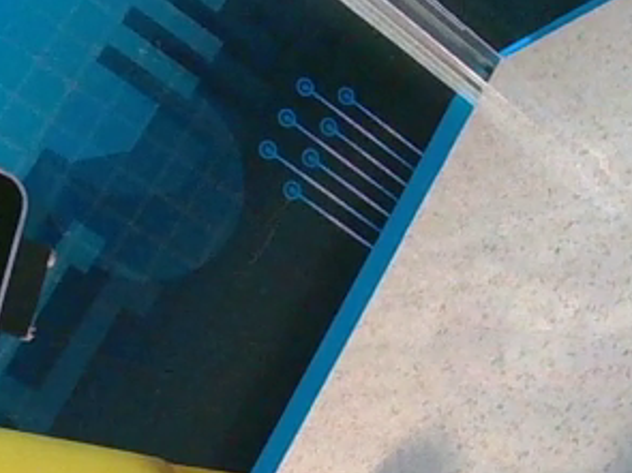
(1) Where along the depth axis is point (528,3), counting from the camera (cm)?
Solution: 80.2 cm
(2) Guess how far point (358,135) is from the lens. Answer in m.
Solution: 0.834 m
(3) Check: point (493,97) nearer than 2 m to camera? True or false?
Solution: true
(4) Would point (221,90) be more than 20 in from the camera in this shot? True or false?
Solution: true
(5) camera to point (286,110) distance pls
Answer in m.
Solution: 0.805 m
